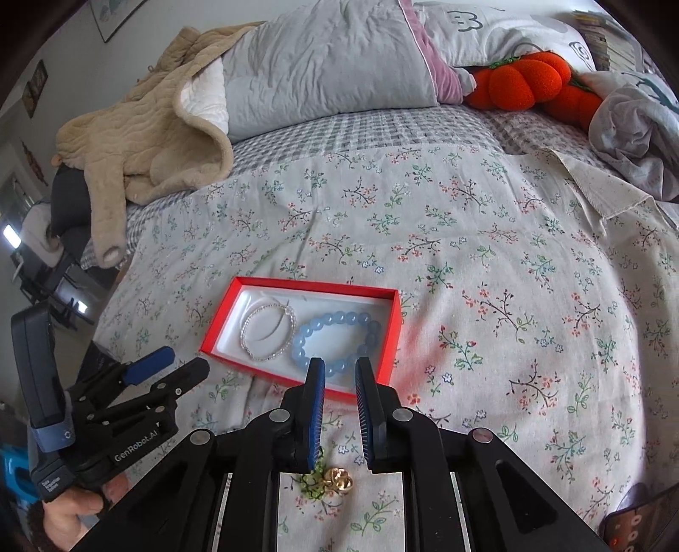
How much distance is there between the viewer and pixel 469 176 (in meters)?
0.328

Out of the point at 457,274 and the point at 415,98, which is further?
the point at 415,98

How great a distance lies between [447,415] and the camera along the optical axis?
194mm

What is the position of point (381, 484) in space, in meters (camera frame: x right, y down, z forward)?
(0.034, 0.153, 0.176)

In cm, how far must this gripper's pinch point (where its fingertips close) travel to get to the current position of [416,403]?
11.0

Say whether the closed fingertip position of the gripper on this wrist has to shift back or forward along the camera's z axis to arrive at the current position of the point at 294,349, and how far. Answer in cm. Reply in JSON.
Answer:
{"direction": "forward", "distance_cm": 9.1}

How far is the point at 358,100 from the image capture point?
50.6cm

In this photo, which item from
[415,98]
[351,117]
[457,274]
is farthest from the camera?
[351,117]

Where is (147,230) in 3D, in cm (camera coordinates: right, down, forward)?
(-52.3, -18.5, 55.0)

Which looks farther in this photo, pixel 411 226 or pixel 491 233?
pixel 411 226

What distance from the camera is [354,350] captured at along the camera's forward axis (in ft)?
0.681

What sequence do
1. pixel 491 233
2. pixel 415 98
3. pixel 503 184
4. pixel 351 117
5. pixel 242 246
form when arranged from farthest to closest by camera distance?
pixel 351 117, pixel 415 98, pixel 242 246, pixel 503 184, pixel 491 233

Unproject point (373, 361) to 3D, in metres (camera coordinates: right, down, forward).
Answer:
(0.025, 0.048, 0.196)

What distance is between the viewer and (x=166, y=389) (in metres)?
0.138

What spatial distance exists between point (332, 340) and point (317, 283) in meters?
0.053

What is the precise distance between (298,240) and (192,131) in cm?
60.6

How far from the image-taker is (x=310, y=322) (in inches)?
9.06

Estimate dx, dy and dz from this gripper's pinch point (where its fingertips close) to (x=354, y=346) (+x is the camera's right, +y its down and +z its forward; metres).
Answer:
(0.010, 0.002, 0.081)

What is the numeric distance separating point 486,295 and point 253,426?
0.248 m

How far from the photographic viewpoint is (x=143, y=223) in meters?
0.579

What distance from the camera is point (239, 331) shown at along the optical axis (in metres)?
0.254

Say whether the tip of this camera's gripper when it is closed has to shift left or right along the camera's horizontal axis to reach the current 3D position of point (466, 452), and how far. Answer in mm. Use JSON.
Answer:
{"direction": "right", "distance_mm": 37}

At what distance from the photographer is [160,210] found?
54.3 centimetres

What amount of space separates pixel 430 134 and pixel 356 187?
191 millimetres

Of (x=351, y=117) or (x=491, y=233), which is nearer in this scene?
(x=491, y=233)

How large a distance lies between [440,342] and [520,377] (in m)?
0.086

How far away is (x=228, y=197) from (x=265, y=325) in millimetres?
337
